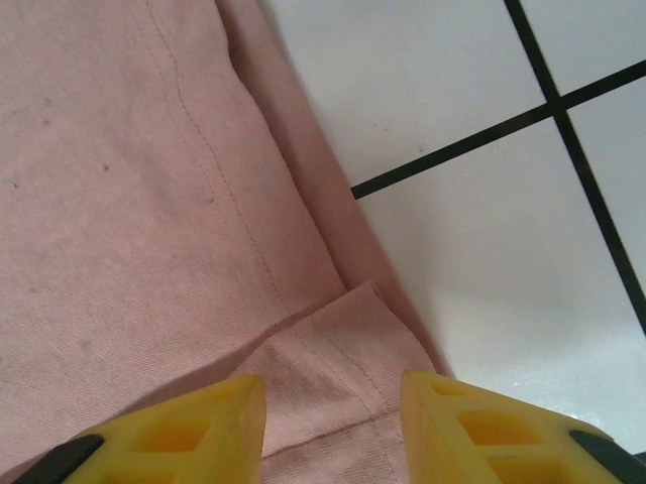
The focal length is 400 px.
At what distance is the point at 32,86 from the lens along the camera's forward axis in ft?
0.45

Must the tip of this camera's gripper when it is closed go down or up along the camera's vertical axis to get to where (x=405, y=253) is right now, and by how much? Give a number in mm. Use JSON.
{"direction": "up", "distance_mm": 32}

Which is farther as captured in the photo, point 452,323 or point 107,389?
point 107,389

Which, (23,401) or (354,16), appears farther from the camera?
(23,401)

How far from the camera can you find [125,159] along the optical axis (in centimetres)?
13.4

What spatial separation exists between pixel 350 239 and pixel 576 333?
0.230 feet

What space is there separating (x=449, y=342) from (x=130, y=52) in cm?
13.8

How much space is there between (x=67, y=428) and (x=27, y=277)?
0.06 meters

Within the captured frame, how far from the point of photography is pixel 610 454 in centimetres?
5.6

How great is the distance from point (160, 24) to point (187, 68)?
0.056 ft

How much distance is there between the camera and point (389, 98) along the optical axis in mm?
118

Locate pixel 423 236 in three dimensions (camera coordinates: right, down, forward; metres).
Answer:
(0.030, -0.003, 0.118)

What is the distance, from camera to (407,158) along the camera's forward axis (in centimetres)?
11.8

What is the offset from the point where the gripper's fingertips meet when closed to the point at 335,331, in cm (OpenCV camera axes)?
(0.2, -0.8, 3.1)

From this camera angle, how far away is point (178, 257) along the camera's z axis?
0.13m

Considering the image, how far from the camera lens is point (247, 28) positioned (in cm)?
12.4

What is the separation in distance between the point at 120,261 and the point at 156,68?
6.6 cm

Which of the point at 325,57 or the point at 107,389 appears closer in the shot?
the point at 325,57

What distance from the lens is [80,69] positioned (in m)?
0.14

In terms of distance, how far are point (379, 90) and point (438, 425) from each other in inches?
3.64

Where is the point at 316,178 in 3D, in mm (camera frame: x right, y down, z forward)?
(-2, -21, 123)

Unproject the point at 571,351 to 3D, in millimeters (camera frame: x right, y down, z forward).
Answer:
(71, 30, 113)

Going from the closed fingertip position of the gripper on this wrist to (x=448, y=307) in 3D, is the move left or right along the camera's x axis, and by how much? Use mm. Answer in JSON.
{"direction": "right", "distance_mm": 35}

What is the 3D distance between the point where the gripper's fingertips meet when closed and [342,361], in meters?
0.03

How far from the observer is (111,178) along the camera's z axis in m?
0.14
